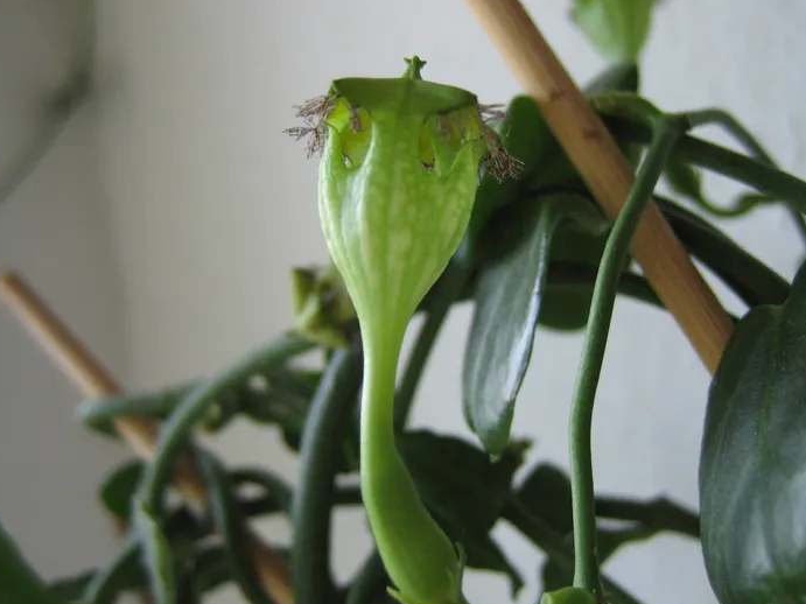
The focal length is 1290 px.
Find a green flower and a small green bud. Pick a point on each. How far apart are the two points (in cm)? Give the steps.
Green flower: at (393, 267), depth ≈ 14.9 cm
Small green bud: at (615, 7), depth ≈ 21.0 cm
Offset across the image ≈ 5.5 cm
Depth offset = 21.0 − 14.9 = 6.1 cm
Distance = √(offset across the image² + depth offset²) = √(5.5² + 6.1²) = 8.2 cm
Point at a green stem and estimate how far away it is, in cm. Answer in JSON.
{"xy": [202, 405], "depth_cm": 21.2}
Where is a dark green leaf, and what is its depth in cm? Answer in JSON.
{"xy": [801, 434], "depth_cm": 14.5}
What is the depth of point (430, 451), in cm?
19.9
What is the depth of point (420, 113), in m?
0.149
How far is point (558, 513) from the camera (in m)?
0.219
